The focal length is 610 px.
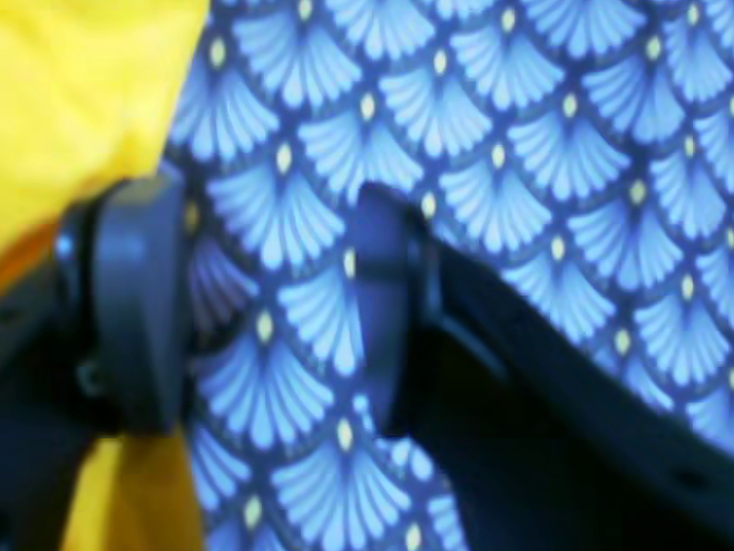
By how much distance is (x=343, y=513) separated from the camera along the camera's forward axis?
0.134 meters

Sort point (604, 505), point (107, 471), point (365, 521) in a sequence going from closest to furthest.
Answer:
point (604, 505) → point (107, 471) → point (365, 521)

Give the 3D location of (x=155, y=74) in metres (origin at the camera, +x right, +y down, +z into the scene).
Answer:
(-0.046, -0.044, 0.128)

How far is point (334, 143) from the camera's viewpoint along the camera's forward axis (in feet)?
0.475

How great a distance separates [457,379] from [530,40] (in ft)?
0.389

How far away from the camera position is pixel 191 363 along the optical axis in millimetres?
125

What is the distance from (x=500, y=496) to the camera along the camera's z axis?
8.2 centimetres

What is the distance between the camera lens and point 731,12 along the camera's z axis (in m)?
0.207

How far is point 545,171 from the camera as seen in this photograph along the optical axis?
16.8 cm

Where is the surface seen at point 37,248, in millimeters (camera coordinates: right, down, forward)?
(-66, -5, 113)

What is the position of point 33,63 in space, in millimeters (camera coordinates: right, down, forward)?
(-69, -44, 117)

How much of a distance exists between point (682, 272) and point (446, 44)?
90 millimetres

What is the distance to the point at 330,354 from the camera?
136 mm

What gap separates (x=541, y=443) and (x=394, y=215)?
42mm

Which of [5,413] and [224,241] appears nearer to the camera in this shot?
[5,413]

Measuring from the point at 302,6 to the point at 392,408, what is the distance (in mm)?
100

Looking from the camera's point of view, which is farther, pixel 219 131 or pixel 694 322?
pixel 694 322

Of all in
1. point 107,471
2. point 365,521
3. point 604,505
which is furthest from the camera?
point 365,521

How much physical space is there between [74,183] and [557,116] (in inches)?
4.91

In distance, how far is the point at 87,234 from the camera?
0.083 m

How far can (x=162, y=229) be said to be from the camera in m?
0.088

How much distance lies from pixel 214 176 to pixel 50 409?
67 millimetres
